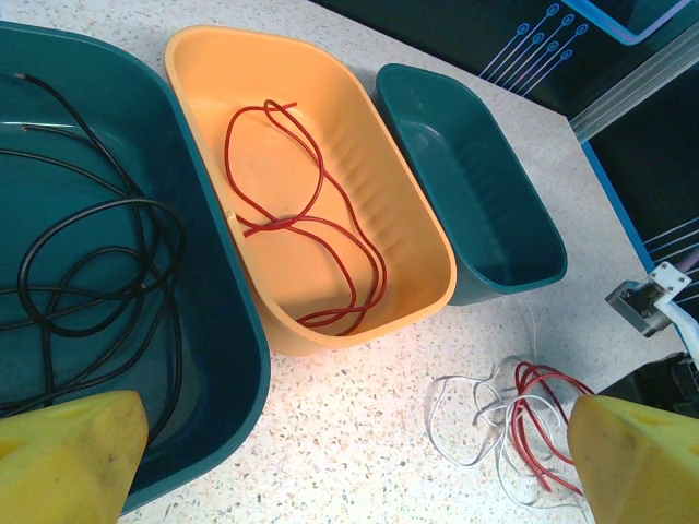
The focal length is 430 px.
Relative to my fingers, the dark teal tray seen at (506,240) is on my right.
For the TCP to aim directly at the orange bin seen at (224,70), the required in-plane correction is 10 centimeters to the left and 6 centimeters up.
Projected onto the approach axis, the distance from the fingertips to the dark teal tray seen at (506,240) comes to 35 centimeters.
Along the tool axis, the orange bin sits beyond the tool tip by 29 centimeters.
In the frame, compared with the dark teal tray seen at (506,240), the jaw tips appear lower.
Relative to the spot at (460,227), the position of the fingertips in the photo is lower.
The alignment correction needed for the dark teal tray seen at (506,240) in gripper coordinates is 16 centimeters to the right and 11 centimeters down.
